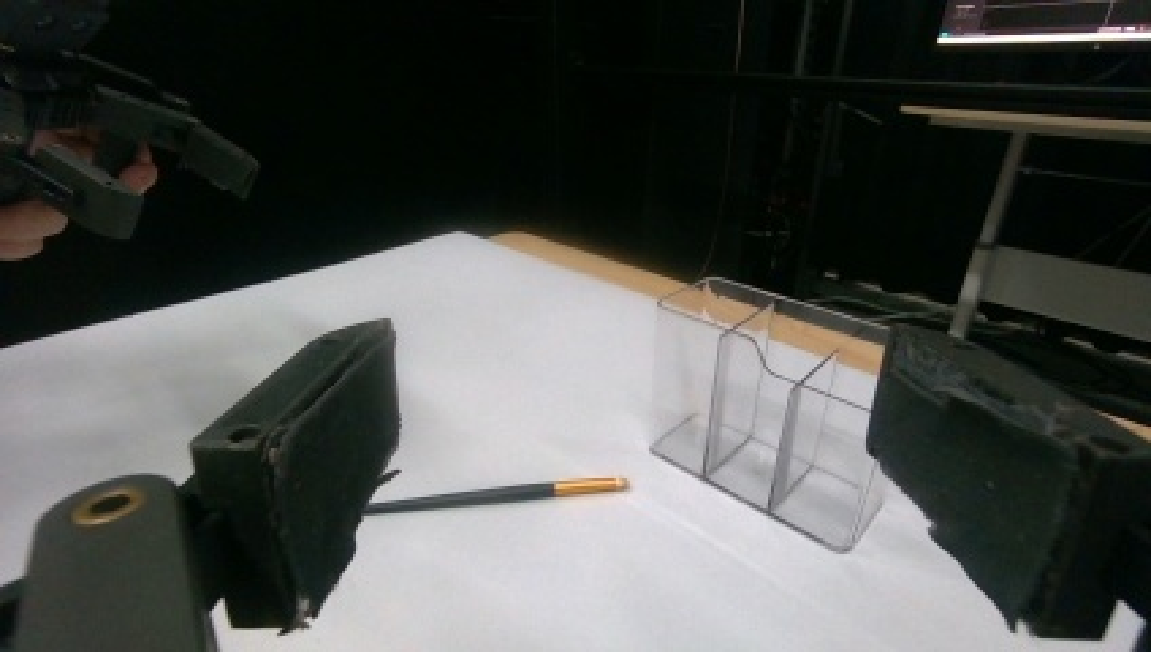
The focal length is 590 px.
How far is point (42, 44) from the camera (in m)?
0.281
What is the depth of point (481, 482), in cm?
34.8
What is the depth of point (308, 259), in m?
1.271
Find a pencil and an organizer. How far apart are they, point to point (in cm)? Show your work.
Pencil: at (593, 484), depth ≈ 33.8 cm
Organizer: at (726, 389), depth ≈ 31.6 cm
Offset across the image ≈ 9.0 cm
Depth offset = 33.8 − 31.6 = 2.2 cm
Distance = √(offset across the image² + depth offset²) = √(9.0² + 2.2²) = 9.3 cm
